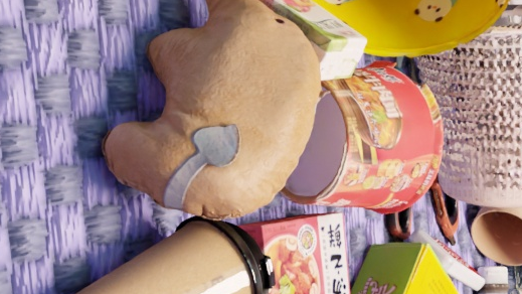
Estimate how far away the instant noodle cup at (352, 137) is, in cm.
80.1
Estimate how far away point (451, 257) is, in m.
0.973
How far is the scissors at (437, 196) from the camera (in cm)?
101.5
